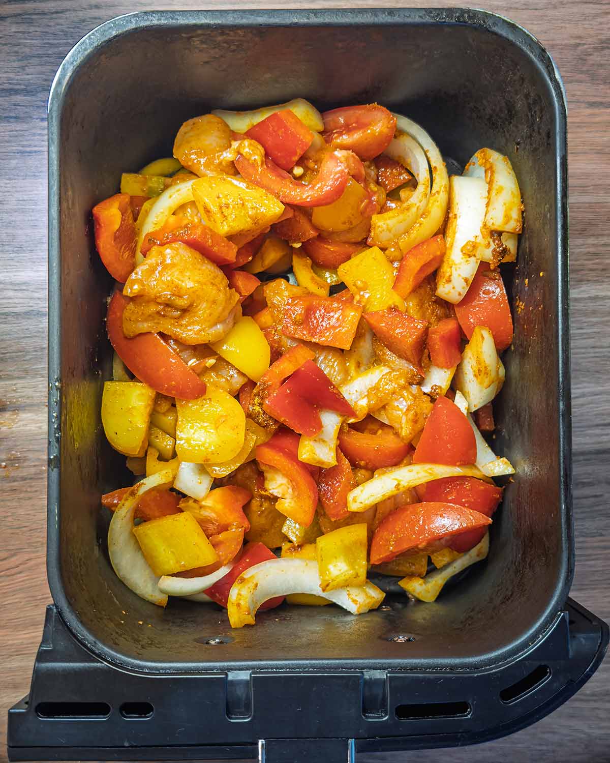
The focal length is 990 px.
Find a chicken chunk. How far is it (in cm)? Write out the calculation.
Pixel: (179, 296)
Edge pixels: (126, 284), (240, 311)
Apparent size = sqrt((240 - 126)^2 + (311 - 284)^2) = 117 px
Real size ≈ 4.7 cm
Depth = focal length * real size / apparent size = 990 * 4.7 / 117 = 39.8 cm
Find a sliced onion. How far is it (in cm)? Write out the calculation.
Pixel: (291, 583)
Edge pixels: (232, 589), (384, 593)
Apparent size = sqrt((384 - 232)^2 + (593 - 589)^2) = 152 px
Real size ≈ 6.2 cm
Depth = focal length * real size / apparent size = 990 * 6.2 / 152 = 40.4 cm
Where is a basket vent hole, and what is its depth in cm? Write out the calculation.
Pixel: (432, 710)
Edge pixels: (395, 712), (470, 708)
Apparent size = sqrt((470 - 395)^2 + (712 - 708)^2) = 75 px
Real size ≈ 2.9 cm
Depth = focal length * real size / apparent size = 990 * 2.9 / 75 = 38.3 cm
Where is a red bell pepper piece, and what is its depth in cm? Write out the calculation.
Pixel: (421, 527)
Edge pixels: (370, 544), (488, 517)
Apparent size = sqrt((488 - 370)^2 + (544 - 517)^2) = 121 px
Real size ≈ 4.8 cm
Depth = focal length * real size / apparent size = 990 * 4.8 / 121 = 39.3 cm
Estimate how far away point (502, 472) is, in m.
0.406
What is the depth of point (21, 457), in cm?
42.7
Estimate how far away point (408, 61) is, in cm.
39.2
